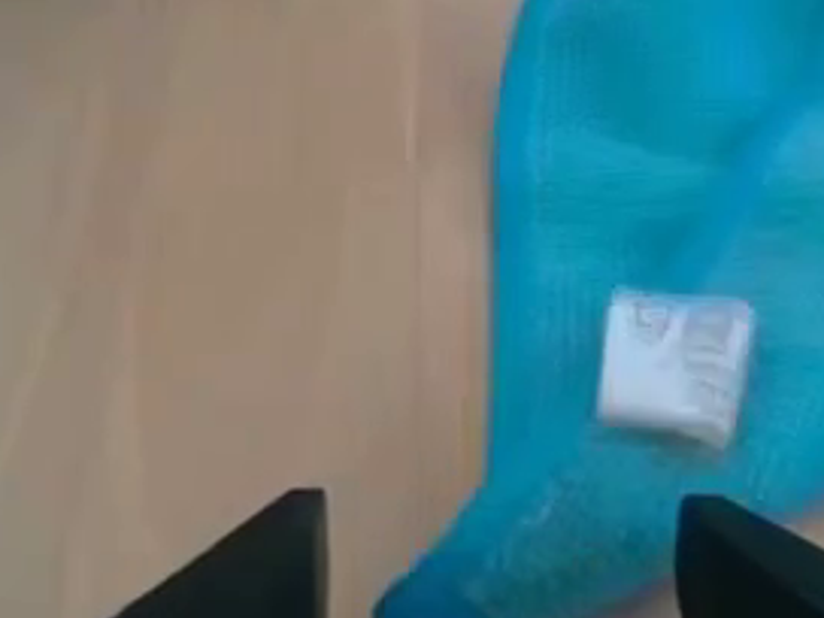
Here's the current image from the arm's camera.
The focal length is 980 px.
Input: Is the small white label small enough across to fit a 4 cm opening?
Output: yes
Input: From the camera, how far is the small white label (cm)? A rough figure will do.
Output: 12 cm
